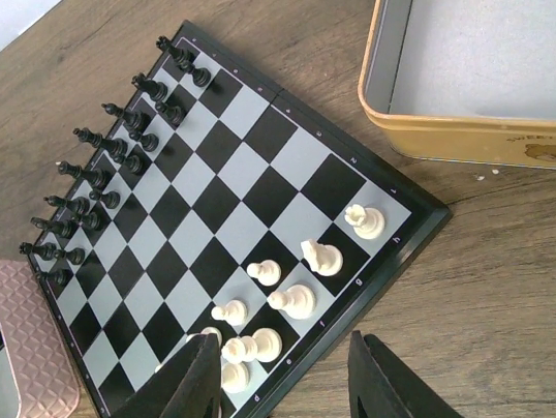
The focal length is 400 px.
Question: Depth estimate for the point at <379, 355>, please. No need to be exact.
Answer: Looks like 8 cm.

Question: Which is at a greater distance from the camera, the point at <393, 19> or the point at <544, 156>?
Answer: The point at <393, 19> is further away.

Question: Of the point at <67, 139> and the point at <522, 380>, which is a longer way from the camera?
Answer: The point at <67, 139>, it's more distant.

